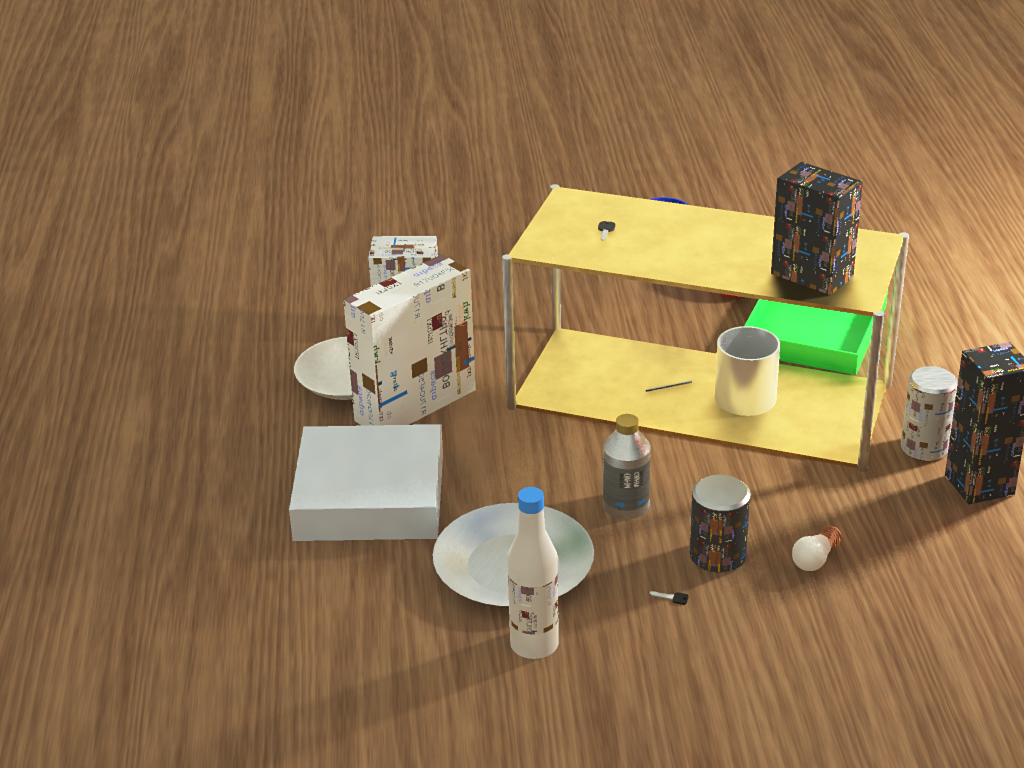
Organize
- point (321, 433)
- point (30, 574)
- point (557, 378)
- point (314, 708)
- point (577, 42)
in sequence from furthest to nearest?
1. point (577, 42)
2. point (557, 378)
3. point (321, 433)
4. point (30, 574)
5. point (314, 708)

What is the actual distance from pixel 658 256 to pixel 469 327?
30.9cm

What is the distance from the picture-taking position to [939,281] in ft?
9.463

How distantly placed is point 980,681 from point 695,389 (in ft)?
2.243

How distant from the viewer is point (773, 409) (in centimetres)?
258.6

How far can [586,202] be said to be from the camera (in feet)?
8.531

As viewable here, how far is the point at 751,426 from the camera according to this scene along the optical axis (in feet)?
8.373

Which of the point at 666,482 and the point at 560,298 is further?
the point at 560,298

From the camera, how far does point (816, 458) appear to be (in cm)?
248.9

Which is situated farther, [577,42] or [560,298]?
[577,42]

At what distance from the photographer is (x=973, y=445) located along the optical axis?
2355 millimetres

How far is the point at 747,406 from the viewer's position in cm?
256.5

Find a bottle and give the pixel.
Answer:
(626,470)

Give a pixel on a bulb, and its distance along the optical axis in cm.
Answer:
(815,549), 226.9 cm

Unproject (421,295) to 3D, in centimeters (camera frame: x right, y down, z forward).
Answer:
(-12.7, -12.5, 249.3)

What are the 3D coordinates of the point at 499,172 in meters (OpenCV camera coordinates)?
(-0.023, -0.387, 3.240)

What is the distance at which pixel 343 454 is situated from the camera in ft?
8.003

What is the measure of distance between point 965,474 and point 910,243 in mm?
698

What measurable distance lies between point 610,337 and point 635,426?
445 mm
